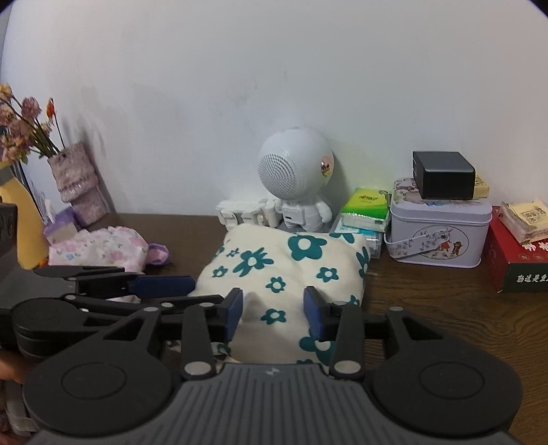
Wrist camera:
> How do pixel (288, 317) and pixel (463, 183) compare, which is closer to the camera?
Pixel (288, 317)
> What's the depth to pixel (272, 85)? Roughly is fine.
272 mm
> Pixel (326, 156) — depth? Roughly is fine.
250 mm
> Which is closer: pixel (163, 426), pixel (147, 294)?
Pixel (163, 426)
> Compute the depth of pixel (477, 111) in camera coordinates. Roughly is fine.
174 mm
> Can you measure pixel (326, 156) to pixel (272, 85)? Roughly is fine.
116 mm
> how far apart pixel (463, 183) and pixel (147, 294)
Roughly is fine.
287 mm
